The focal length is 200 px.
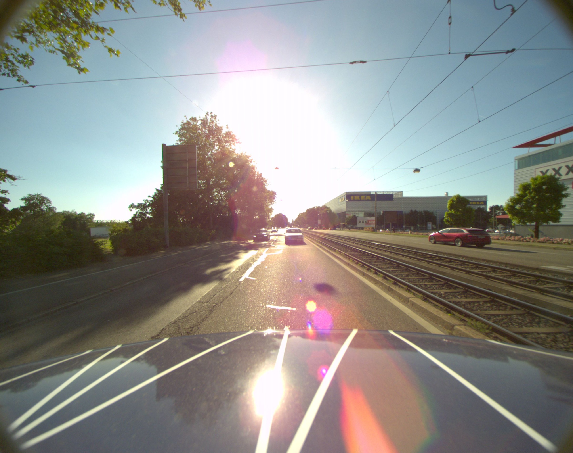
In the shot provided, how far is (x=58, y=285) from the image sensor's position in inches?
241

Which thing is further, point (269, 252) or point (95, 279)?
point (269, 252)

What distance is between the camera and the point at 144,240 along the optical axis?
12.6 meters

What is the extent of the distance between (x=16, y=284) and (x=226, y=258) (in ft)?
23.0

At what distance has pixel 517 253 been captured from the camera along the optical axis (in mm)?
12919

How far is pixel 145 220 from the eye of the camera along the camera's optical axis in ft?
72.0

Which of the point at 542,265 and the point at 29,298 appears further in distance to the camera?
the point at 542,265

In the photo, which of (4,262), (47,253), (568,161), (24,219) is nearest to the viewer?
(4,262)

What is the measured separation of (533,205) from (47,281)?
36.4 meters

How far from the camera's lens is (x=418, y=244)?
19.3 meters

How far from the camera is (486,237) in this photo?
1414 cm

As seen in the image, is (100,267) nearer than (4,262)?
No

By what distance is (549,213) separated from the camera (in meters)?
20.2

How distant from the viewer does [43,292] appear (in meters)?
5.43

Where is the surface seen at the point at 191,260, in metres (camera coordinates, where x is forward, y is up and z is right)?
(10.48, -1.64, -4.99)

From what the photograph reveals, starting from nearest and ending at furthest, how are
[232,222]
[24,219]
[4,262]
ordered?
[4,262]
[24,219]
[232,222]

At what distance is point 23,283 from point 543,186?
124 feet

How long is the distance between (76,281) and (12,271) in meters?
2.24

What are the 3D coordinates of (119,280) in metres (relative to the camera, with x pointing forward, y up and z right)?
(6.55, -1.69, -5.46)

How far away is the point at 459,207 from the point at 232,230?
38.5 meters

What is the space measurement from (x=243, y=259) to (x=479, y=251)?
15631 mm

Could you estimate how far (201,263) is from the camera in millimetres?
9976

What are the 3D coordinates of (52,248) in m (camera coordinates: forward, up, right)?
(7.75, -0.77, -9.07)
